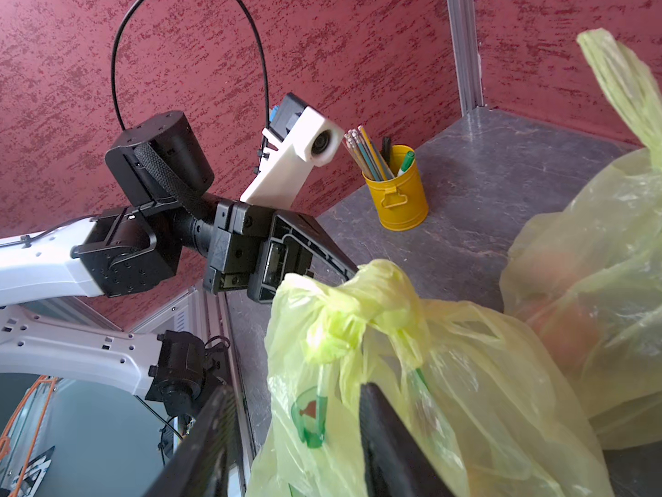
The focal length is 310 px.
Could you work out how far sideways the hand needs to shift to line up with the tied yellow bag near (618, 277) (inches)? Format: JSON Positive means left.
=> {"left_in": -10.1}
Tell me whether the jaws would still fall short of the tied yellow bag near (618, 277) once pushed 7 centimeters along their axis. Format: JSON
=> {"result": true}
